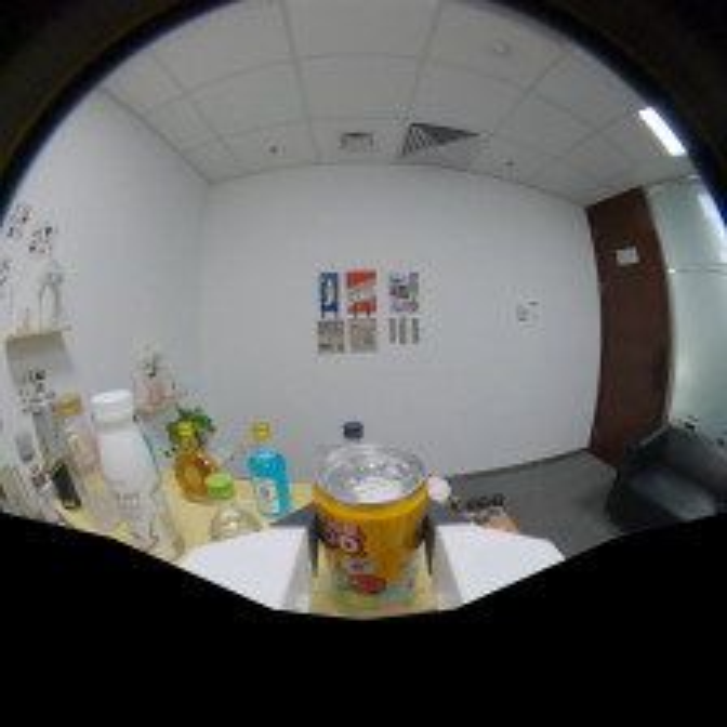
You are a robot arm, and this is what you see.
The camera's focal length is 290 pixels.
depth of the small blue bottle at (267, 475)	24.2 cm
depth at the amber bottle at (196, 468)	25.2 cm
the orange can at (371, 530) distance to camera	9.6 cm
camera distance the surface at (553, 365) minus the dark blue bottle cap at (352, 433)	178.1 cm
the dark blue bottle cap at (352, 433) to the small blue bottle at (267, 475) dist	9.1 cm
